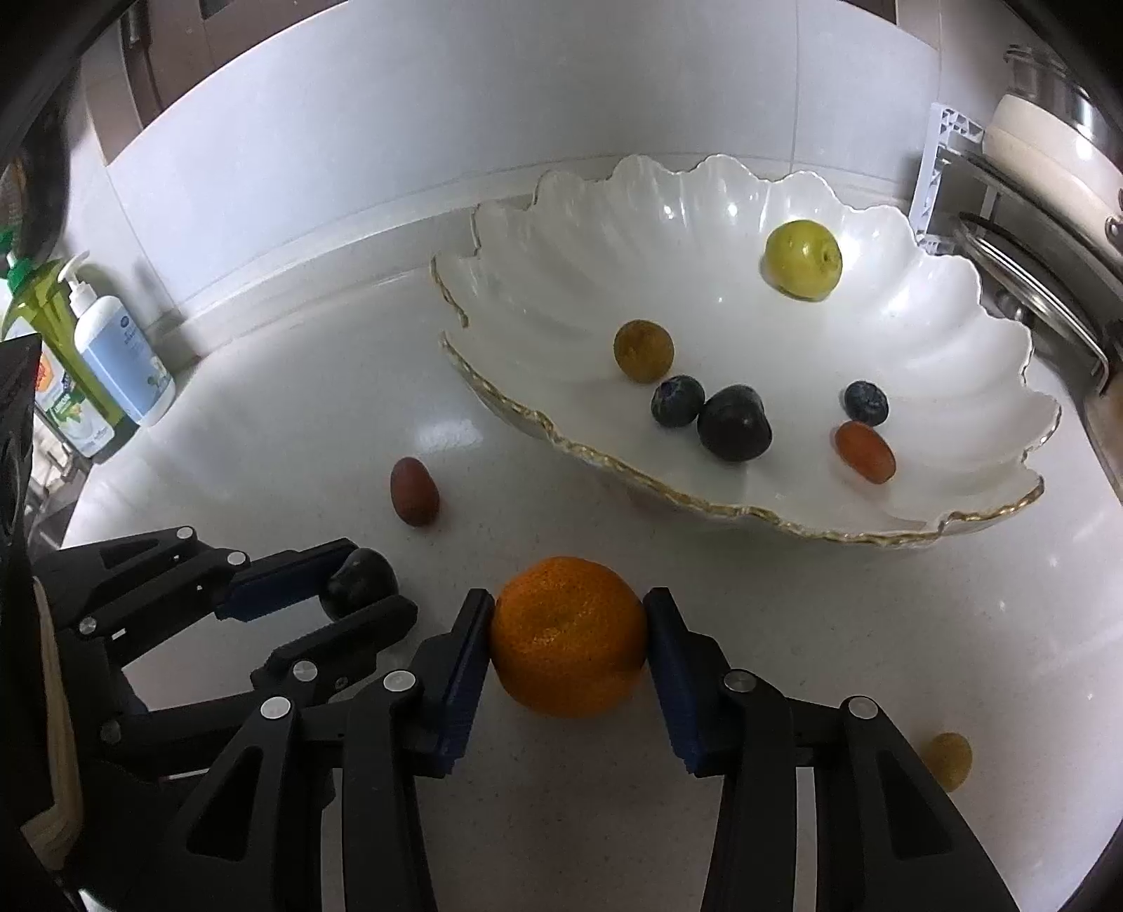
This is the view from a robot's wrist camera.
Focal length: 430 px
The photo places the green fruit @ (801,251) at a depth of nineteen centimetres.
